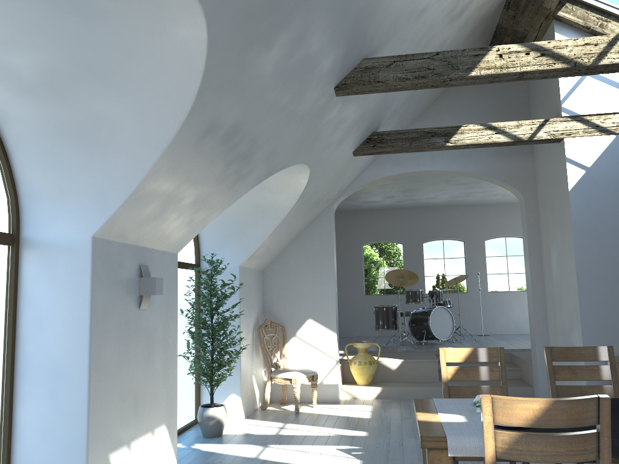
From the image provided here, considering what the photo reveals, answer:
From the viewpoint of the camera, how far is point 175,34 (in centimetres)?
264

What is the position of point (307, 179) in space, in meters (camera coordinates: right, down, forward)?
(-0.02, -0.57, 5.83)

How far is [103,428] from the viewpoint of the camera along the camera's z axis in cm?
333

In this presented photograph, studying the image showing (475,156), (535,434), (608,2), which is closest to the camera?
(535,434)

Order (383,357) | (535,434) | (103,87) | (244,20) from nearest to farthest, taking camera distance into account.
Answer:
(535,434) → (244,20) → (103,87) → (383,357)

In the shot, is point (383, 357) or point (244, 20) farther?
point (383, 357)

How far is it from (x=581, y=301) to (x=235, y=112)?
14.2ft

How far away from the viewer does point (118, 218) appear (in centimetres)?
338

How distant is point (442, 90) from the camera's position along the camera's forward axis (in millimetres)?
7344

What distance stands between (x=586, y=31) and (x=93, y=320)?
19.4ft

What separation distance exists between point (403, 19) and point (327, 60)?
0.94 metres

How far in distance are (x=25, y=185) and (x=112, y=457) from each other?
1811 mm

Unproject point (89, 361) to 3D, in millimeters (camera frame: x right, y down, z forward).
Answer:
(-1323, 779, 3219)

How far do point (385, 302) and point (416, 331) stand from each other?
230 centimetres

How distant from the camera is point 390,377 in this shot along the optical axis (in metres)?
7.85

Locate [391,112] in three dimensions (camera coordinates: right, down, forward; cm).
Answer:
(95, -140, 624)

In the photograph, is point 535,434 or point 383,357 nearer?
point 535,434

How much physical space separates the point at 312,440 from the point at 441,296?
5624mm

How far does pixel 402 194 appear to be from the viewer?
10.8 meters

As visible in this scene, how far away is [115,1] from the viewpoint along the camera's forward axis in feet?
7.87

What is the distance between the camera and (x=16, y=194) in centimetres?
337

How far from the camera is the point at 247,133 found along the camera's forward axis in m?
3.82

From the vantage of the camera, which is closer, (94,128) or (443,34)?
(94,128)
